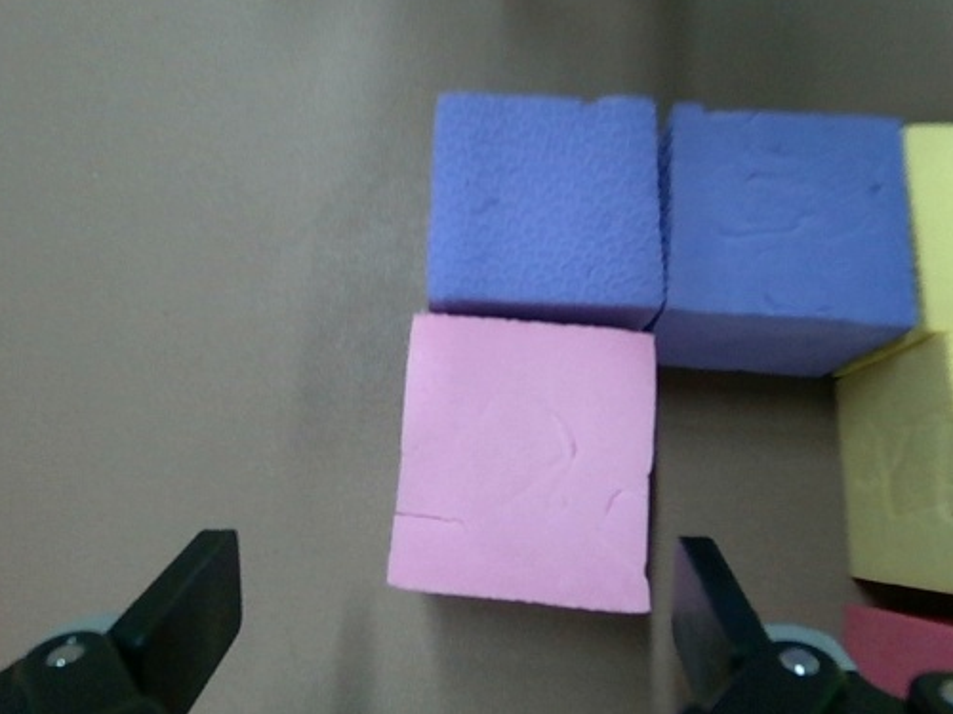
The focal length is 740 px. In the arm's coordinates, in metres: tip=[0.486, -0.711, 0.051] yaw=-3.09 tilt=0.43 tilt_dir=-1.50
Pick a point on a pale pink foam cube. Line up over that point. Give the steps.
Pale pink foam cube: pixel (523, 465)
Going straight down, the gripper lands at: (458, 574)
Offset right in the image ~ 0.015 m
Offset up in the image ~ 0.023 m
Image right, in the arm's axes = (cos(yaw), sin(yaw)) = (cos(-3.09), sin(-3.09)) = (-0.999, -0.052)
Image up, in the arm's axes = (-sin(yaw), cos(yaw)) = (0.052, -0.999)
Move = offset right * image right + offset up * image up = 0.015 * (-0.999, -0.052) + 0.023 * (0.052, -0.999) = (-0.014, -0.024) m
New position = tip + move = (0.486, -0.711) + (-0.014, -0.024) = (0.472, -0.735) m
Length of the move = sqrt((-0.014)**2 + (-0.024)**2) = 0.028 m
Lined up to begin with (within 0.02 m)? 0.028 >= 0.02, so no
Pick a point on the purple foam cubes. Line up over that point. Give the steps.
Purple foam cubes: pixel (547, 208)
Going straight down, the gripper lands at: (458, 574)
Offset right in the image ~ 0.023 m
Offset up in the image ~ 0.087 m
Image right, in the arm's axes = (cos(yaw), sin(yaw)) = (cos(-3.09), sin(-3.09)) = (-0.999, -0.052)
Image up, in the arm's axes = (-sin(yaw), cos(yaw)) = (0.052, -0.999)
Move = offset right * image right + offset up * image up = 0.023 * (-0.999, -0.052) + 0.087 * (0.052, -0.999) = (-0.018, -0.088) m
New position = tip + move = (0.486, -0.711) + (-0.018, -0.088) = (0.468, -0.799) m
Length of the move = sqrt((-0.018)**2 + (-0.088)**2) = 0.090 m
Lined up to begin with (within 0.02 m)? 0.090 >= 0.02, so no
